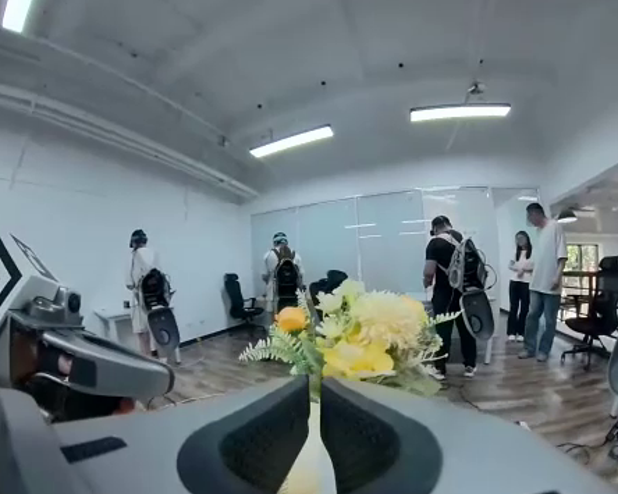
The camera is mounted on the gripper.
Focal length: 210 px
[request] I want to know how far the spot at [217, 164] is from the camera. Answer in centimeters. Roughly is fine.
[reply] 393cm
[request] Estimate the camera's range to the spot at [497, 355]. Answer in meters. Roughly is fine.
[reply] 1.91m
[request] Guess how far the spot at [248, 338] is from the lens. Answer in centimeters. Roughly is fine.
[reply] 358cm
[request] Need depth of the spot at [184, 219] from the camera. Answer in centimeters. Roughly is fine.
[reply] 339cm
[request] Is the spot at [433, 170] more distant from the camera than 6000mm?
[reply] No
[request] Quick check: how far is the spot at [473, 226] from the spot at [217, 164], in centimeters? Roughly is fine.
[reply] 479cm
